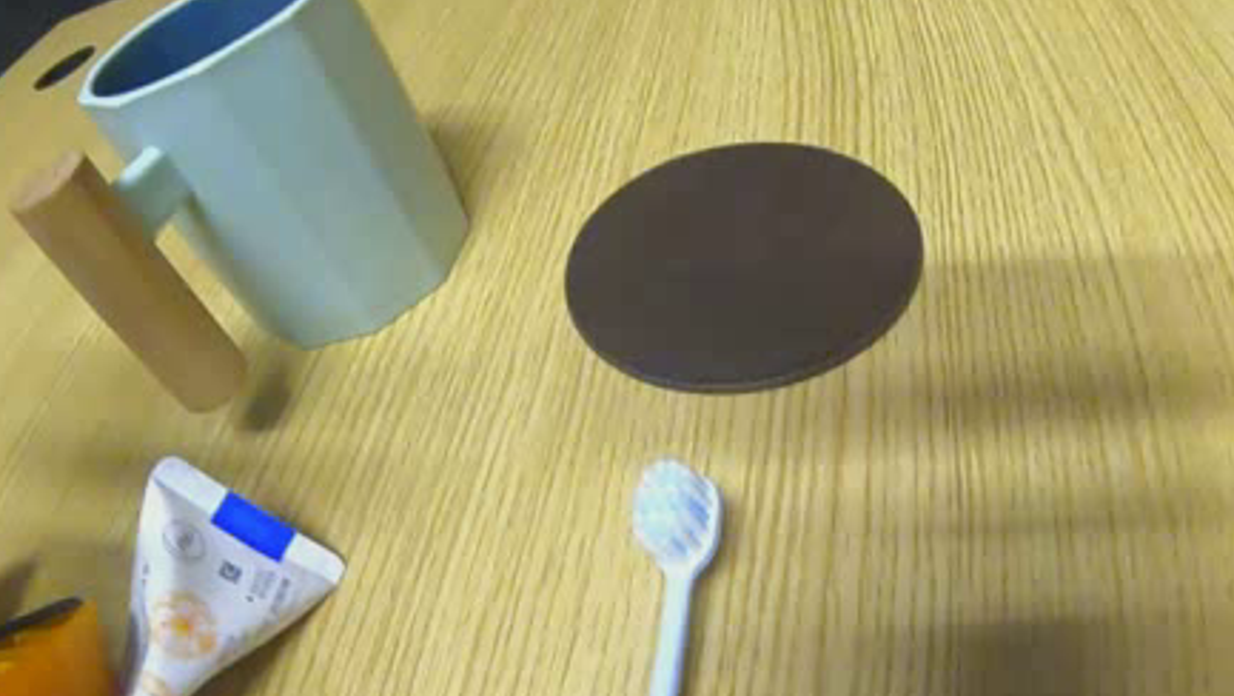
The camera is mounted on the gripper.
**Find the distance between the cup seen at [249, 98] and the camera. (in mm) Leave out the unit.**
172

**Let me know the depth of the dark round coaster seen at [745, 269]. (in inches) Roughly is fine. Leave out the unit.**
8

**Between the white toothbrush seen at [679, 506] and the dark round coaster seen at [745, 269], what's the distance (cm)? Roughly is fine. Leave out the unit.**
7

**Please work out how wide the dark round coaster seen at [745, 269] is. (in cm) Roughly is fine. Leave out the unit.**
8

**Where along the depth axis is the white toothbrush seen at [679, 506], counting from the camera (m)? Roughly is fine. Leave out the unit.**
0.17

